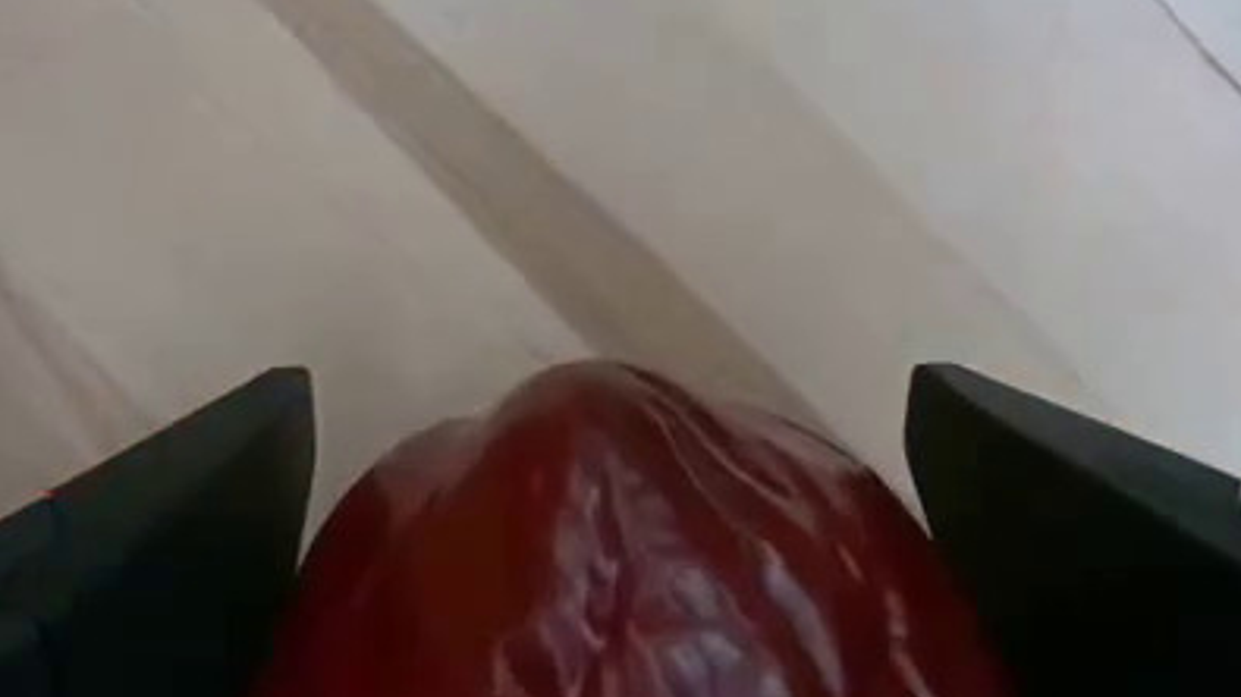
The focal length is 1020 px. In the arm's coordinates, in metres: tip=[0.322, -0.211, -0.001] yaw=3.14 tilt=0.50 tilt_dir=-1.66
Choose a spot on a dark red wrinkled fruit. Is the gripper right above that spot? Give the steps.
Dark red wrinkled fruit: pixel (636, 588)
Spot straight below the gripper: (624, 413)
Gap right in the picture ≈ -0.004 m
Gap up in the picture ≈ -0.011 m
Picture right, in the arm's axes = (cos(yaw), sin(yaw)) = (cos(3.14), sin(3.14)) = (-1.000, 0.002)
Picture up, in the arm's axes = (-sin(yaw), cos(yaw)) = (-0.002, -1.000)
Move = gap right × picture right + gap up × picture up = -0.004 × (-1.000, 0.002) + (-0.011) × (-0.002, -1.000) = (0.004, 0.011) m
Goal = tip + move = (0.322, -0.211) + (0.004, 0.011) = (0.326, -0.200) m
Length of the move = √(0.004² + 0.011²) = 0.012 m
Lined up (within 0.02 m)? 0.012 < 0.02, so yes
